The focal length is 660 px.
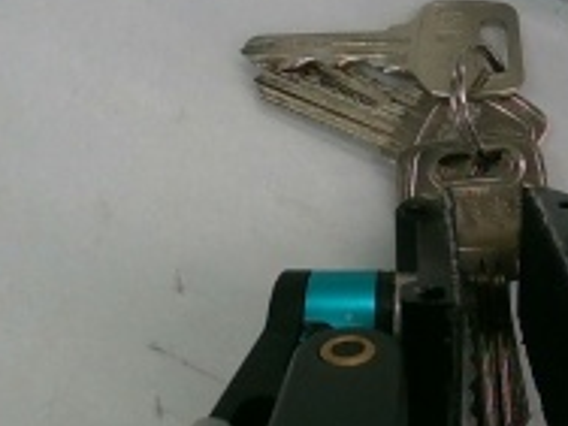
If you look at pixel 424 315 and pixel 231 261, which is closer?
pixel 424 315

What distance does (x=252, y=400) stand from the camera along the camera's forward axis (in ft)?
0.240

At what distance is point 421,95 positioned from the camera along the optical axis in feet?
0.387

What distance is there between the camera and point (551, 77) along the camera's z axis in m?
0.117

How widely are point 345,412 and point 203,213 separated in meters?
0.070

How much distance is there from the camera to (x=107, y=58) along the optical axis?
0.449 feet

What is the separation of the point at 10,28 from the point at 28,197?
36mm

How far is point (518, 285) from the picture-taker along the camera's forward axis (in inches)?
3.60

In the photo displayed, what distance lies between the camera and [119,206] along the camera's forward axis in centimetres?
12.9

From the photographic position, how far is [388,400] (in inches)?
2.37

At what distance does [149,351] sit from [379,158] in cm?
5.3

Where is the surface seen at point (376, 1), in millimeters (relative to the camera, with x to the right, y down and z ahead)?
(18, -42, 128)

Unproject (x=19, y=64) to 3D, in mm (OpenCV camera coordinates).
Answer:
(-50, -29, 140)

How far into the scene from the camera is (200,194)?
0.126m

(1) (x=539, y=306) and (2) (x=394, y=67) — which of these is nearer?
(1) (x=539, y=306)

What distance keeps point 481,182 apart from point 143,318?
2.54 inches

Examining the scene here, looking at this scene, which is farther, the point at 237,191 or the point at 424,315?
the point at 237,191

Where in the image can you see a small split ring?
(457, 95)
